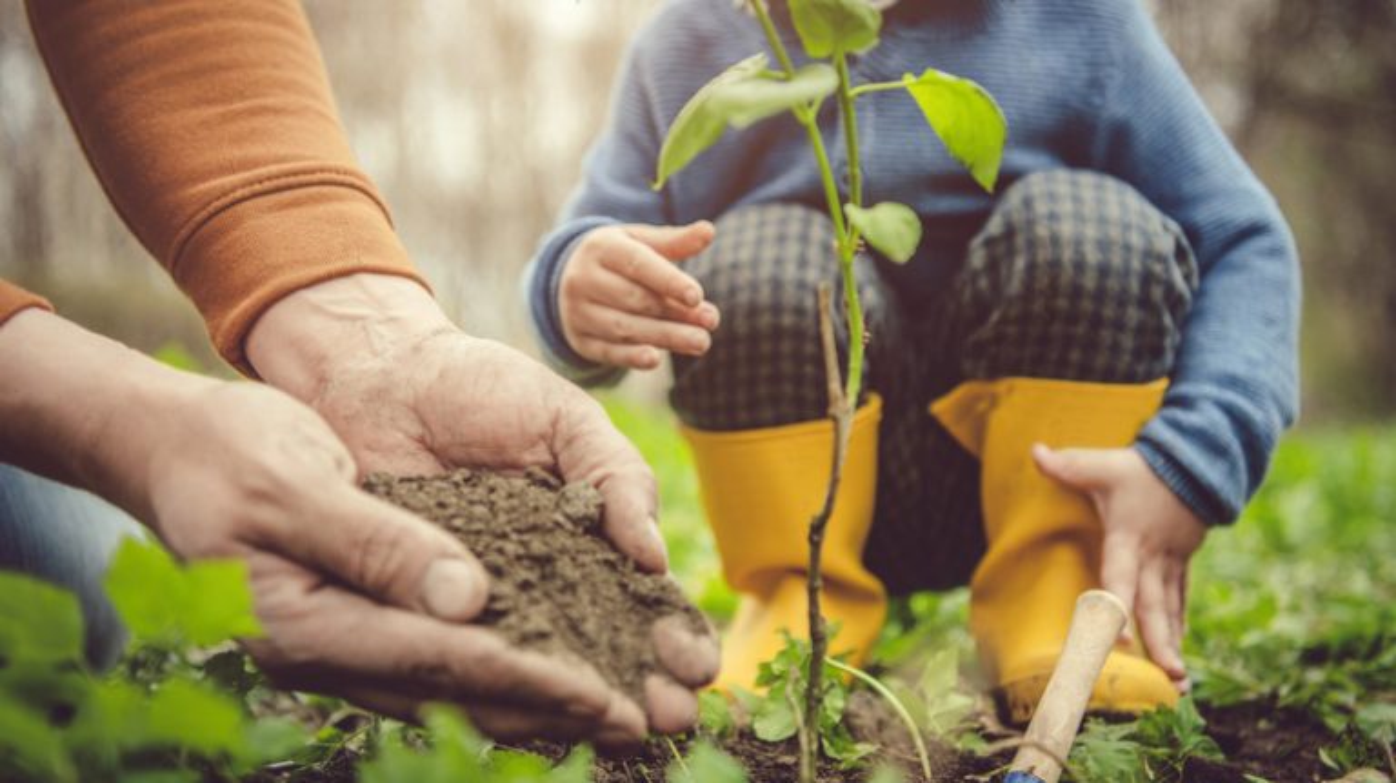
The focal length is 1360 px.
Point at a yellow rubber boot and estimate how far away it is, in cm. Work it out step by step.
Position in the image: (1044, 531)
Opposite edges: (1029, 378), (1029, 716)
Span in pixels = 716 - 378 = 338 px
Physical span ~ 17.4 cm
Distance = focal length * physical span / span in pixels = 1360 * 17.4 / 338 = 70.0 cm
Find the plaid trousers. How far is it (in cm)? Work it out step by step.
Position in the image: (982, 324)
Opposite edges: (677, 411), (1196, 269)
Span in pixels = sqrt((1196 - 677)**2 + (411 - 269)**2) = 538 px
Physical span ~ 28.4 cm
Distance = focal length * physical span / span in pixels = 1360 * 28.4 / 538 = 71.8 cm
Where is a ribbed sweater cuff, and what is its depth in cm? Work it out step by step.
Position in the image: (282, 255)
Opposite edges: (186, 291), (384, 215)
Span in pixels = sqrt((384 - 186)**2 + (291 - 215)**2) = 212 px
Physical span ~ 8.9 cm
Distance = focal length * physical span / span in pixels = 1360 * 8.9 / 212 = 57.1 cm
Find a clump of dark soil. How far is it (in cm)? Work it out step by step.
Position in the image: (549, 567)
Opposite edges: (371, 476), (655, 658)
Span in pixels = sqrt((655 - 371)**2 + (658 - 476)**2) = 337 px
Physical span ~ 11.9 cm
Distance = focal length * physical span / span in pixels = 1360 * 11.9 / 337 = 48.0 cm
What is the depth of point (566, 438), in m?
0.53
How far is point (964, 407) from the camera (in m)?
0.74
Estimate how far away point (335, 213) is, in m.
0.58
